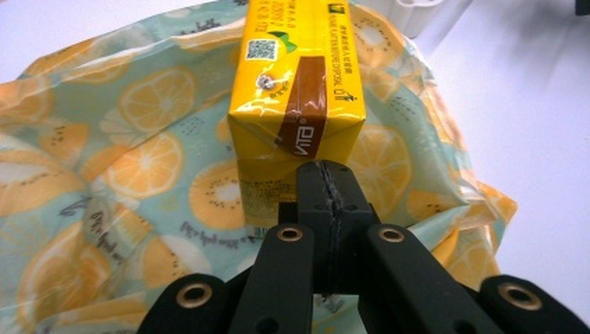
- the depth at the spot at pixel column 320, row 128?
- 10.1 centimeters
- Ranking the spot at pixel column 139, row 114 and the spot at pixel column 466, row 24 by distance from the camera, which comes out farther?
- the spot at pixel column 466, row 24
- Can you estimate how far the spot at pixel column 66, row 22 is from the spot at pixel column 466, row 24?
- 37.1 centimeters
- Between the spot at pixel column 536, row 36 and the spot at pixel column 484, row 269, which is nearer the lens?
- the spot at pixel column 484, row 269
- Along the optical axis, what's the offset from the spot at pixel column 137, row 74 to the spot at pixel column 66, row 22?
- 10.4 centimeters
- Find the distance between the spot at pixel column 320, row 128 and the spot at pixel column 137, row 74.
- 10.7 centimeters
